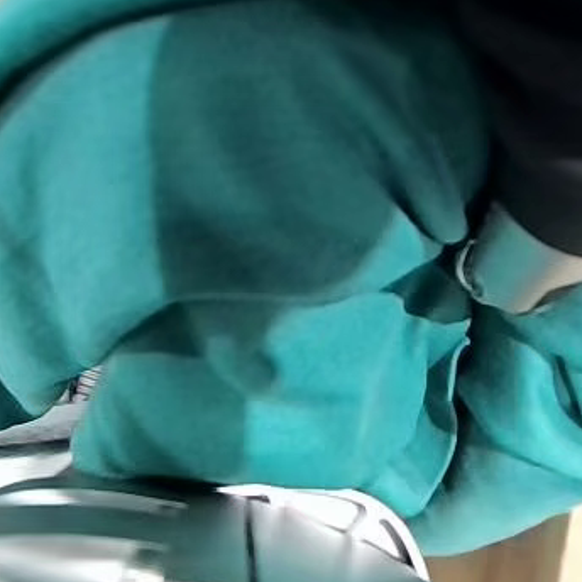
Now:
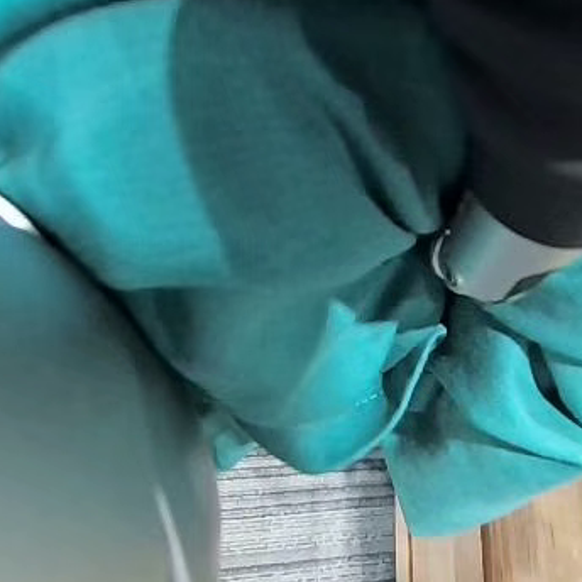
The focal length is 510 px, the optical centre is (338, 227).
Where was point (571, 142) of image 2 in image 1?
on the gripper
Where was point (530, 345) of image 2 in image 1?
on the gripper
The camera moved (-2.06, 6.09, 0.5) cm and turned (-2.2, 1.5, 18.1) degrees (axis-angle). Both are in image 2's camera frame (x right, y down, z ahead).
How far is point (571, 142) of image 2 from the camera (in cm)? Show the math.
In image 1: it moves with the camera, so can't triangulate
Estimated depth: about 6.4 cm
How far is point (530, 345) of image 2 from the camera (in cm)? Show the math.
In image 1: it moves with the camera, so can't triangulate
Estimated depth: about 11.3 cm
